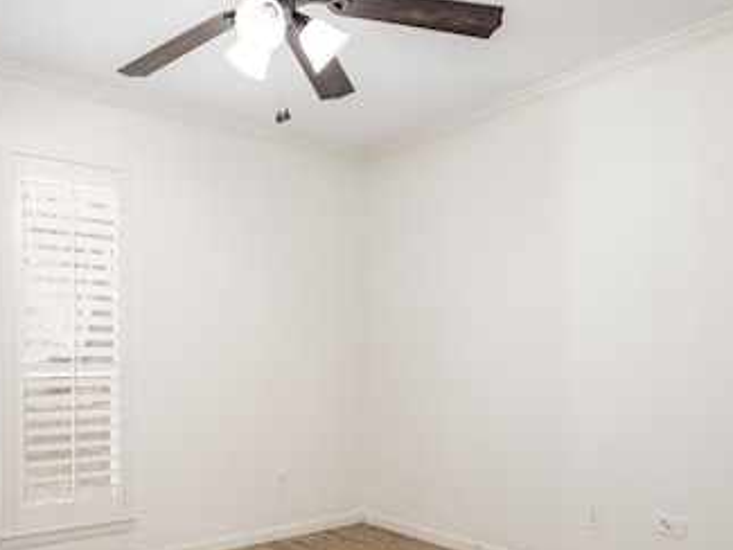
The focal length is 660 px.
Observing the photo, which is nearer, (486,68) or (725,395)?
(725,395)

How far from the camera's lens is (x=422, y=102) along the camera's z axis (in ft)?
12.5

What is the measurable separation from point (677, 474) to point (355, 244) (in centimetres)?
242

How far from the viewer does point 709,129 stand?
10.1 ft

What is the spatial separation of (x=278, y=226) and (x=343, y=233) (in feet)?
1.79

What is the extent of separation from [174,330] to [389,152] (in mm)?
1891

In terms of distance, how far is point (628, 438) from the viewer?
10.4 feet

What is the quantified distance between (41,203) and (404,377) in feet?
7.77

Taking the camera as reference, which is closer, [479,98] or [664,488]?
[664,488]

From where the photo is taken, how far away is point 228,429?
3733 mm

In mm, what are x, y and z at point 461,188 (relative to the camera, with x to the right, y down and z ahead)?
(531, -488, 4047)

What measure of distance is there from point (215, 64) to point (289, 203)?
3.89 ft

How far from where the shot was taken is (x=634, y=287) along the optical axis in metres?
3.25

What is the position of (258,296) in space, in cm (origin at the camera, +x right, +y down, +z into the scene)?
(-68, 14, 399)

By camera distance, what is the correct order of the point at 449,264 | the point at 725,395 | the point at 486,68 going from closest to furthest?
1. the point at 725,395
2. the point at 486,68
3. the point at 449,264

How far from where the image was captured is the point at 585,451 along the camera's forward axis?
330 cm

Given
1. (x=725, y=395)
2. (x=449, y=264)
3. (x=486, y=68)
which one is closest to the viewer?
(x=725, y=395)

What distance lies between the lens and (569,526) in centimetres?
330

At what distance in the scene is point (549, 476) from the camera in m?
3.42

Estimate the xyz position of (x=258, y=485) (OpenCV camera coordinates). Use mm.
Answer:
(-664, 1285, 3815)

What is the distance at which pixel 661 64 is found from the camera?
327 centimetres

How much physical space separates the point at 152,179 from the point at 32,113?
67 centimetres

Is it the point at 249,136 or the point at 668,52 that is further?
the point at 249,136
